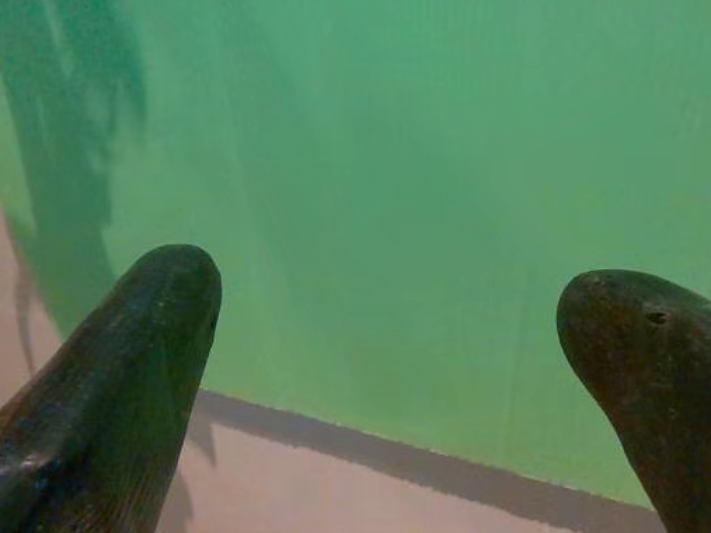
I'd like the distance from the camera to the spot at (x=330, y=341). (Unit: centimetres) Answer in JSON.
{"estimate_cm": 29}
Determine whether the spot at (x=58, y=84) or the spot at (x=578, y=284) is closer to the camera. Answer in JSON.
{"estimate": "spot at (x=578, y=284)"}
Of the spot at (x=154, y=393) and the spot at (x=401, y=319), which lies nearer to the camera? Answer in JSON.
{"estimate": "spot at (x=154, y=393)"}
what depth is the spot at (x=579, y=243) at
(Unit: centimetres) Answer in JSON.
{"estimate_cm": 21}
